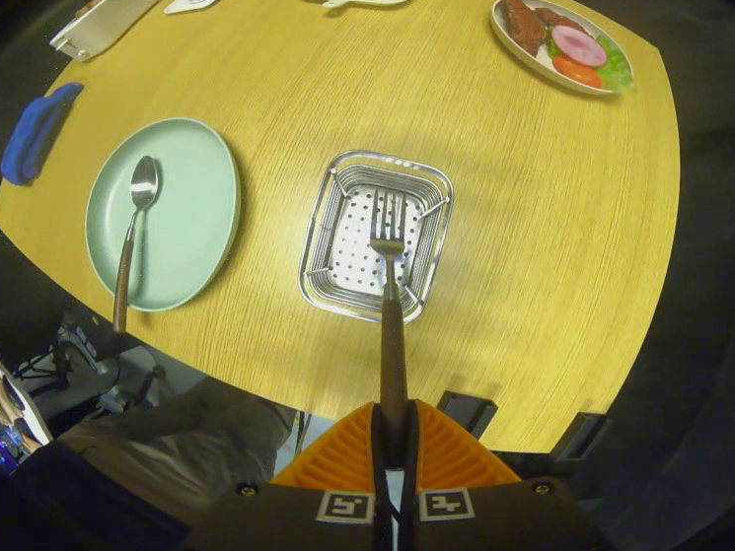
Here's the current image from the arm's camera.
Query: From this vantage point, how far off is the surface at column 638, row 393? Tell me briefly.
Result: Estimated at 27.4 centimeters.
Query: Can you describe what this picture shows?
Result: A gripper with orange fingers holds a fork over a metal basket on a table, with a spoon on a green plate to the left and a plate of food at the upper right.
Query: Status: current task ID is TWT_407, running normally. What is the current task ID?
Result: TWT_407
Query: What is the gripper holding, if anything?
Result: A fork with a brown handle
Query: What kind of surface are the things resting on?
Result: A light wood-grain tabletop
